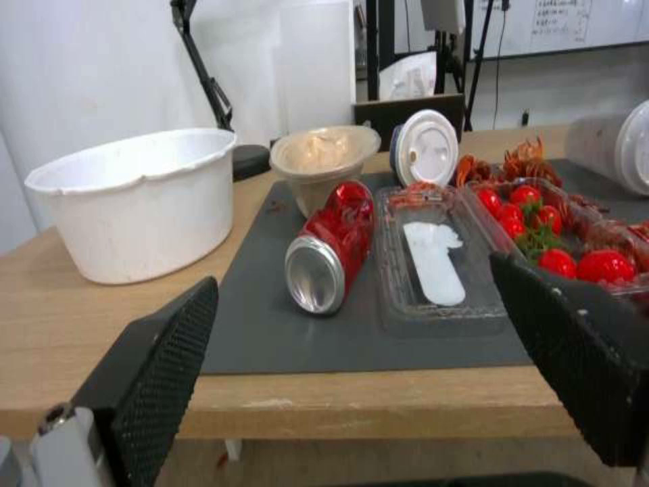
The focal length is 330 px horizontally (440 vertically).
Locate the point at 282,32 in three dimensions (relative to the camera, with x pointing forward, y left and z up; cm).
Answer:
(70.1, 8.4, 34.4)

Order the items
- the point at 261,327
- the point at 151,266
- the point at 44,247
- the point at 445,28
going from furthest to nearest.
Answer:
the point at 445,28
the point at 44,247
the point at 151,266
the point at 261,327

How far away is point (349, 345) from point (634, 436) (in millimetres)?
197

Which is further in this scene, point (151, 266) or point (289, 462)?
point (289, 462)

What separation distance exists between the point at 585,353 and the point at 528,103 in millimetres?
3092

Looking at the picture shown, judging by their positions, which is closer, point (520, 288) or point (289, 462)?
point (520, 288)

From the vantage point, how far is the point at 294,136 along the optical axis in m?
0.516

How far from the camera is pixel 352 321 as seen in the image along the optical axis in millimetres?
279

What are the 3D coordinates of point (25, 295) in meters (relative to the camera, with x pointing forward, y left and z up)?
(0.367, 0.328, -0.039)

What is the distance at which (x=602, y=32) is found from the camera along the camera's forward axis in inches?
87.25

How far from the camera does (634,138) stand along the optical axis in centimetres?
38.9

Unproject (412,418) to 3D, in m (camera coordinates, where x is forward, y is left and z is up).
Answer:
(0.212, -0.058, -0.081)

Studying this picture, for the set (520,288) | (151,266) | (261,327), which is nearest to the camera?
(520,288)

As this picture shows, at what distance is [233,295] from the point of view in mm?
327

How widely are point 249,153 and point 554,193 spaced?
52.3 centimetres

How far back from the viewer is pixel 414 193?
0.421 meters

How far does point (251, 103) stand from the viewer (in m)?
0.796

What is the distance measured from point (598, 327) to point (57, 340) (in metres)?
0.380

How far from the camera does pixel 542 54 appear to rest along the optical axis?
2270 mm

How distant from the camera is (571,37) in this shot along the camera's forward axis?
7.292 feet

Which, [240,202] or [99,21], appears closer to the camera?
[240,202]

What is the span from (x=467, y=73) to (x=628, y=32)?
3.393ft

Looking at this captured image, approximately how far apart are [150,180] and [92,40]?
26.16 inches
